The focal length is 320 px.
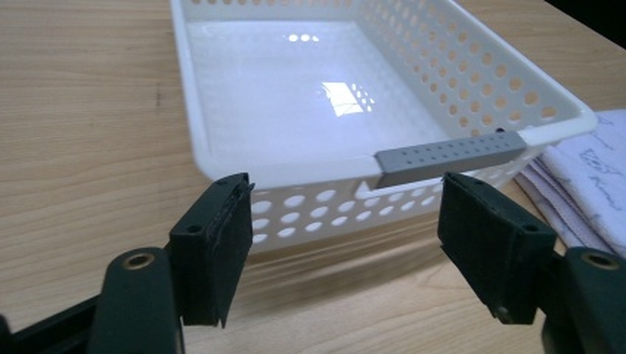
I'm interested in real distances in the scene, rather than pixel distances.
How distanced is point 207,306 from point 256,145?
174mm

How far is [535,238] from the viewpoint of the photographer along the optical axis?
6.6 centimetres

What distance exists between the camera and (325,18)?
1.206ft

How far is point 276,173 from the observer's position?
105 millimetres

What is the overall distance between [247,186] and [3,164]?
0.195 m

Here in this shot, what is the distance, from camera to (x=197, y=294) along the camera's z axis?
67mm

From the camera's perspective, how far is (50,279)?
0.155 m

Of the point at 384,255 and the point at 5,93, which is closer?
the point at 384,255

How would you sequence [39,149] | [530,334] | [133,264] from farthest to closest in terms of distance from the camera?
[39,149]
[530,334]
[133,264]

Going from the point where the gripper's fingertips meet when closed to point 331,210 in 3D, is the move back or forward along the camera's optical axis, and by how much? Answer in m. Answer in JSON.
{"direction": "forward", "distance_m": 0.041}

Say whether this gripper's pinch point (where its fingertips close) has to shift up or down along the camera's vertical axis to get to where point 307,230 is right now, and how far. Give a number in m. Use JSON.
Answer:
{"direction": "down", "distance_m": 0.020}

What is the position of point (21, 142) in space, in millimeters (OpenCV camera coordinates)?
(-186, -22, 203)

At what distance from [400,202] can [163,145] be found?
161mm

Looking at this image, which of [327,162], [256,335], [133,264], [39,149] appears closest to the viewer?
[133,264]

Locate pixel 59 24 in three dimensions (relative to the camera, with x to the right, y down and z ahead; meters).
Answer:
(-0.231, -0.140, 0.290)

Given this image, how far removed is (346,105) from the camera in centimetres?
27.8

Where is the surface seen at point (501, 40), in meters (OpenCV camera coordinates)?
(0.130, -0.095, 0.220)

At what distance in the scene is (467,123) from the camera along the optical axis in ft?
0.823

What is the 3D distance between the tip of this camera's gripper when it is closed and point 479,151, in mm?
69

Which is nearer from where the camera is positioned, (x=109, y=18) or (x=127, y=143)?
(x=127, y=143)

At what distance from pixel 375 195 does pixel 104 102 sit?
213 mm

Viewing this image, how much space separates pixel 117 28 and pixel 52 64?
0.072 m

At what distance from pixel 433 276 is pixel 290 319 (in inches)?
3.48

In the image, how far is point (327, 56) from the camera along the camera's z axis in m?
0.324

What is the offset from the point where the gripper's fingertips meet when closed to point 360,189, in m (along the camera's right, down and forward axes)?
(0.012, -0.002, 0.031)

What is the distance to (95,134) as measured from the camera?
21.6 centimetres

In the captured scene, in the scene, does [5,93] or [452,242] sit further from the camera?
[5,93]
